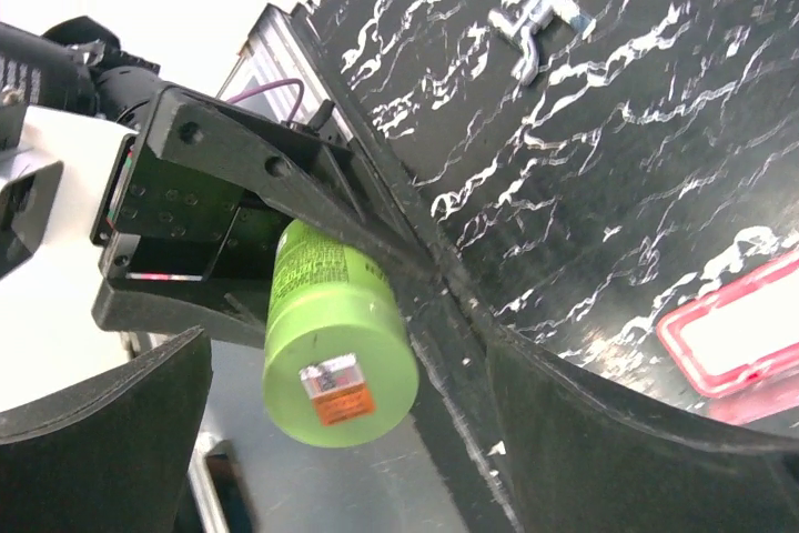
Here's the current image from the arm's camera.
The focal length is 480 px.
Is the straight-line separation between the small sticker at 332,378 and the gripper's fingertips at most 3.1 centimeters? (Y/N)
Y
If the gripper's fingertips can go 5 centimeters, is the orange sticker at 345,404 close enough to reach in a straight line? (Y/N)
Y
